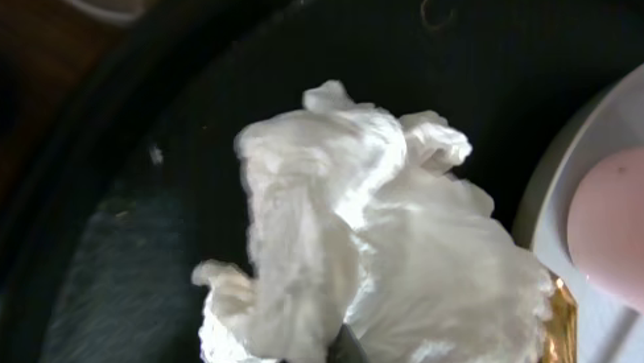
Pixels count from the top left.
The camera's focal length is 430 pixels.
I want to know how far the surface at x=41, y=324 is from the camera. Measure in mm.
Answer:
~113 millimetres
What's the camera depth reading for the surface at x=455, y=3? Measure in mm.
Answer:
~154 millimetres
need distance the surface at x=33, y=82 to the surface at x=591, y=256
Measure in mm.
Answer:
~190 millimetres
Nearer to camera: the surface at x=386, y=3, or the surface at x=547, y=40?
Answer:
the surface at x=386, y=3
